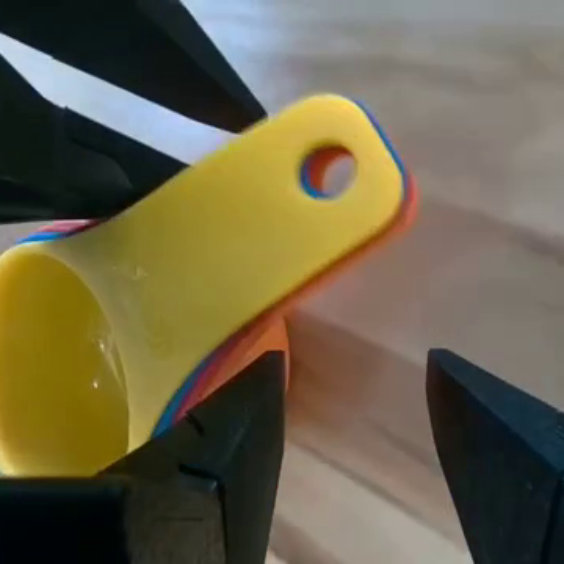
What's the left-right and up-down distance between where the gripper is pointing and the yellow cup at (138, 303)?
47 mm left / 15 mm up
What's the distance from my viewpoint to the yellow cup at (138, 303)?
106 mm
